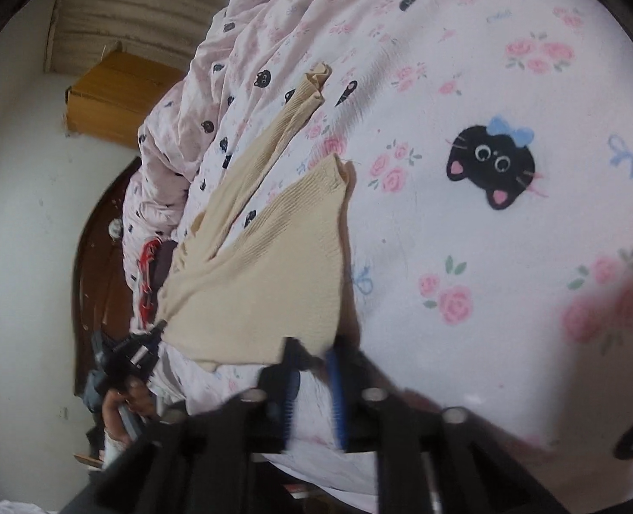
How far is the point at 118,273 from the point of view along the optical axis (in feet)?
4.486

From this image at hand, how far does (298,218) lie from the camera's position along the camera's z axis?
0.155 metres

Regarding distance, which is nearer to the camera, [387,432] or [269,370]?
[387,432]

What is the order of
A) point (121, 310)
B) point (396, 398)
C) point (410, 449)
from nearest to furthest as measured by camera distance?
point (410, 449)
point (396, 398)
point (121, 310)

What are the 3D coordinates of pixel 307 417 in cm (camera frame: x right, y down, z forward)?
(-0.5, 8.9, 12.9)

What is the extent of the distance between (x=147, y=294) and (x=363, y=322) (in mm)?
626

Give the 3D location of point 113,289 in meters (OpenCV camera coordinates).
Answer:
(-1.286, 0.182, 1.314)

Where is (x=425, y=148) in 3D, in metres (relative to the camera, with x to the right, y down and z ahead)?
(0.044, -0.045, 0.095)

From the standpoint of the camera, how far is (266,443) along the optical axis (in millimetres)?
63

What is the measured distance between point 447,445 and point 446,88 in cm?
13.5

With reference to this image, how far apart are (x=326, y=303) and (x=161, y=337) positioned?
0.408m

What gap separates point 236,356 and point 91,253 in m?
1.823

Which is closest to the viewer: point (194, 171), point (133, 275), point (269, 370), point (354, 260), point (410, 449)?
point (410, 449)

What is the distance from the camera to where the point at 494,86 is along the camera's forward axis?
7.0 centimetres

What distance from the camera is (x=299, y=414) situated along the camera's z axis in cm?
13.4

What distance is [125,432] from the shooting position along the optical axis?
26.1 cm

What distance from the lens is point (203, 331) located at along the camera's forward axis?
24.4 cm

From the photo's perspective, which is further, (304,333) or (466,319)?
(304,333)

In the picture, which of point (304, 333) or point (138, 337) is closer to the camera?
point (304, 333)

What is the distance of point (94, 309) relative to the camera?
1.207 metres

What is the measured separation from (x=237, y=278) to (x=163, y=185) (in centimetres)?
60.8

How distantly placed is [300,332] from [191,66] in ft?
1.967

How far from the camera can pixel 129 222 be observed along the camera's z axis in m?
0.867
